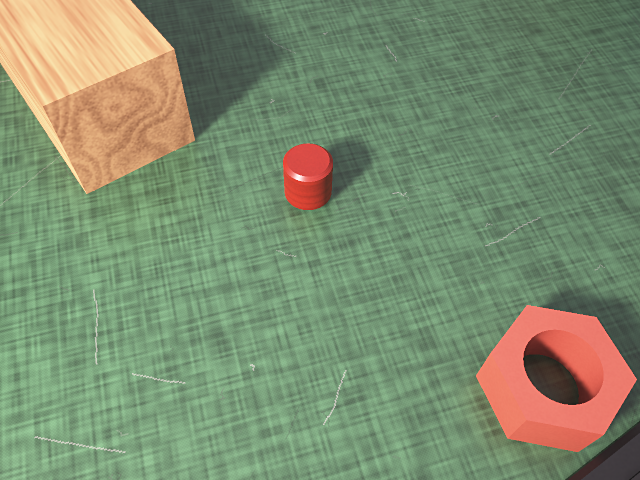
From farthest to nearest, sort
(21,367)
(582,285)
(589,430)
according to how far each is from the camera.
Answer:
(582,285), (21,367), (589,430)

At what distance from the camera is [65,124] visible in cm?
21.6

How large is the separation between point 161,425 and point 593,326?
0.143 m

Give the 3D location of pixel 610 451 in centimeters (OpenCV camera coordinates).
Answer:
(8.7, 6.3, 18.1)

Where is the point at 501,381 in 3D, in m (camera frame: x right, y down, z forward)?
(0.056, 0.044, 0.188)

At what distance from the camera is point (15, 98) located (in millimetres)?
275

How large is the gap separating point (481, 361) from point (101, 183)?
0.163 m

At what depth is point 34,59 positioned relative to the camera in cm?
21.8

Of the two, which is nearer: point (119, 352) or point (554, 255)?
point (119, 352)

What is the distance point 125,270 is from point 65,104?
0.206 ft

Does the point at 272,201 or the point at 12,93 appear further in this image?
the point at 12,93

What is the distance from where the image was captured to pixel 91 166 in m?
0.237

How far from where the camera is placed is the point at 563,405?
0.593 feet

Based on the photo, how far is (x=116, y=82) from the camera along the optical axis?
0.217 meters

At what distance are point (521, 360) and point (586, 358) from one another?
0.025m

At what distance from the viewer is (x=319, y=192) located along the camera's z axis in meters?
0.234

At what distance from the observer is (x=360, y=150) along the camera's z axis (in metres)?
0.261
